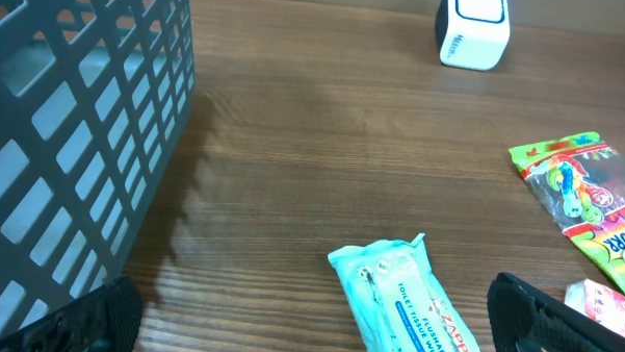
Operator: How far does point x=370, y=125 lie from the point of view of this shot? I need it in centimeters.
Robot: roughly 40.3 cm
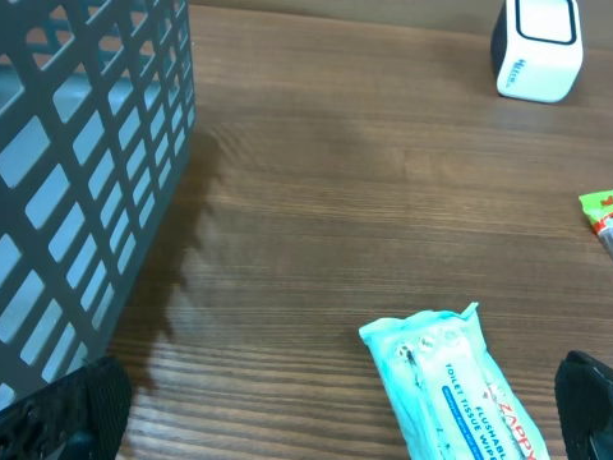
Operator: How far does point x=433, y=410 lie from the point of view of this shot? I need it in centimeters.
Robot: roughly 23.3 cm
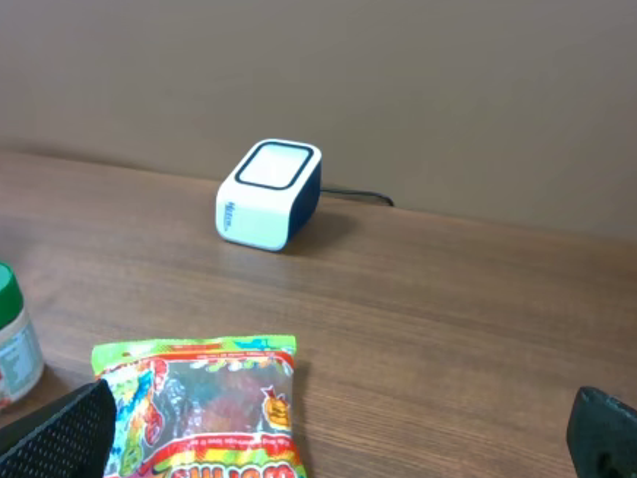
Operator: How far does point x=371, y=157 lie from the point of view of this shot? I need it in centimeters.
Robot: roughly 61.1 cm
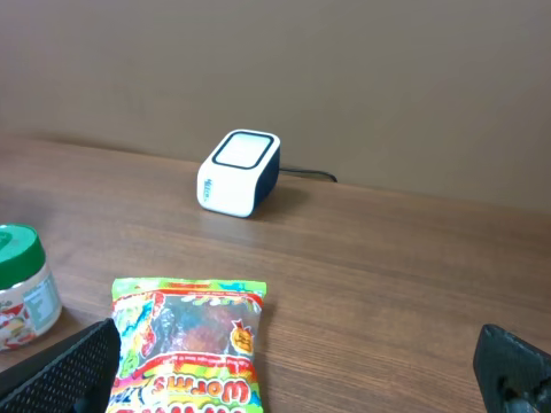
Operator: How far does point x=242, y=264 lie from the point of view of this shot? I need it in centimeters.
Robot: roughly 42.2 cm
